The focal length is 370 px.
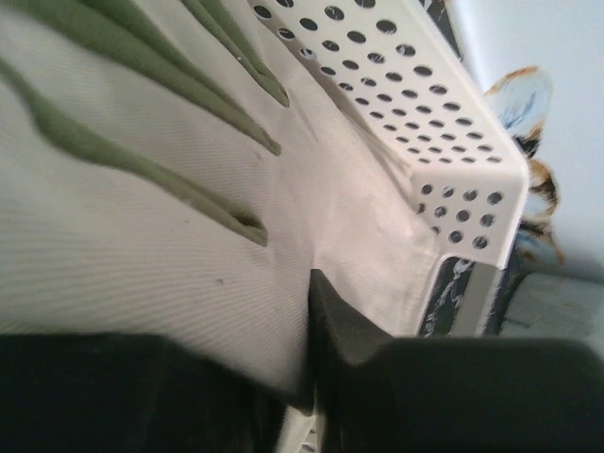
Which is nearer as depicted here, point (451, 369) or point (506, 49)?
point (451, 369)

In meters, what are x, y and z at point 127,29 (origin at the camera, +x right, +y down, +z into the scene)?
(-0.047, -0.057, 0.103)

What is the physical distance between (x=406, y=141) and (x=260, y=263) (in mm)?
171

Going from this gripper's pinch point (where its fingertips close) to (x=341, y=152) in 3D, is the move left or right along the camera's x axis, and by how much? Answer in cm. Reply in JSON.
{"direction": "right", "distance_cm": 2.3}

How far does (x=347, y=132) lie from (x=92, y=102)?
4.56 inches

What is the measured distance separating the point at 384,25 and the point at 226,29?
0.061m

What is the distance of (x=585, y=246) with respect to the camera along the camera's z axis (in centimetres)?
43.1

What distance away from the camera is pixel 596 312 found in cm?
39.1

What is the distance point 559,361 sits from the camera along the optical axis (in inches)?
1.29

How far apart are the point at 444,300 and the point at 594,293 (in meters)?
0.200

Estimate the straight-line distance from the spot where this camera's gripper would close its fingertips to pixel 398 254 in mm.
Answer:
93

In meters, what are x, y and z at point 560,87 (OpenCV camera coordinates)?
(0.226, -0.121, 0.311)

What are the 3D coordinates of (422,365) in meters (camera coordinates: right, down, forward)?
(0.011, 0.012, 0.033)

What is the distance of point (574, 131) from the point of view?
0.333m

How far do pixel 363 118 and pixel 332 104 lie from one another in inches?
2.11

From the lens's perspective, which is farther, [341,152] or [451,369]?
[341,152]

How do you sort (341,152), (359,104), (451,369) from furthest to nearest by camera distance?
(359,104), (341,152), (451,369)

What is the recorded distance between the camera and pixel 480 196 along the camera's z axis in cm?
23.4

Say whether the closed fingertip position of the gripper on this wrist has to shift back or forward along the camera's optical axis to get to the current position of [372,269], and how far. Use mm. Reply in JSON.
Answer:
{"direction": "forward", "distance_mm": 52}

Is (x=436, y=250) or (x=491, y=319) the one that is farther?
(x=491, y=319)

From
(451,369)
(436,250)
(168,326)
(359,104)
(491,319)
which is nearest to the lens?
(451,369)

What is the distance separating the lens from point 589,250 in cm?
43.0

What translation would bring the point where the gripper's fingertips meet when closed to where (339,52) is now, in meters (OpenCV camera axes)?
(0.021, -0.099, 0.017)

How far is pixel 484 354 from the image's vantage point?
3.3cm

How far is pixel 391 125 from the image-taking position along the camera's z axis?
0.218 metres

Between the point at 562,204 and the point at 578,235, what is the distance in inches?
2.11

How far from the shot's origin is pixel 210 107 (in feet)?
0.389
